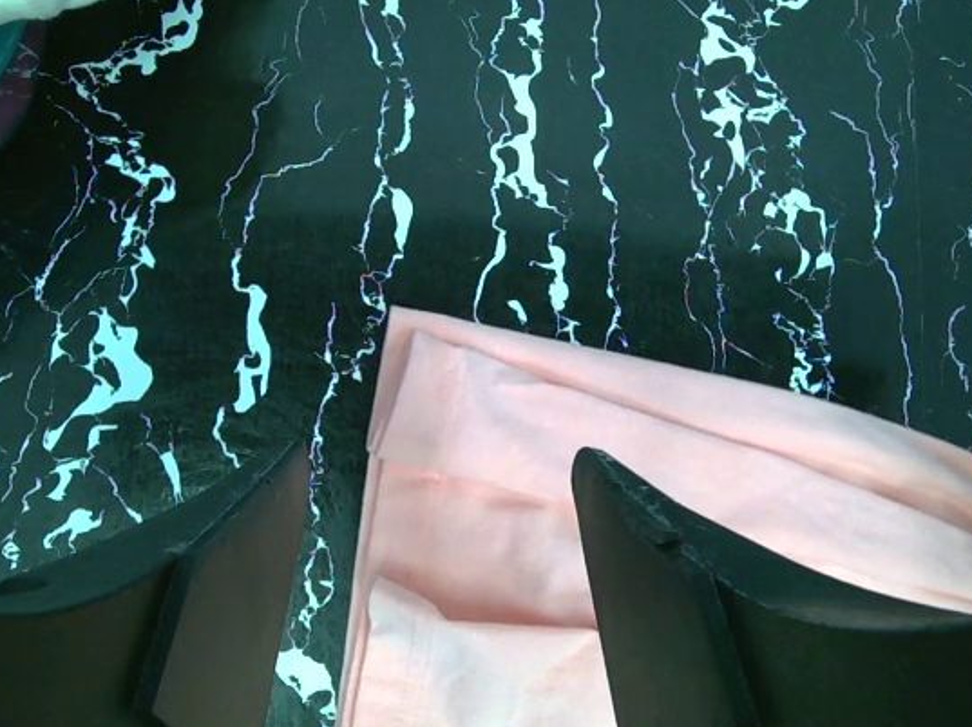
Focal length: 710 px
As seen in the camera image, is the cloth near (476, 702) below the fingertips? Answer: yes
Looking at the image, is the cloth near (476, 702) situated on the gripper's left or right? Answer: right
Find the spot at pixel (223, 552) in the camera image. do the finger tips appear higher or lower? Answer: higher
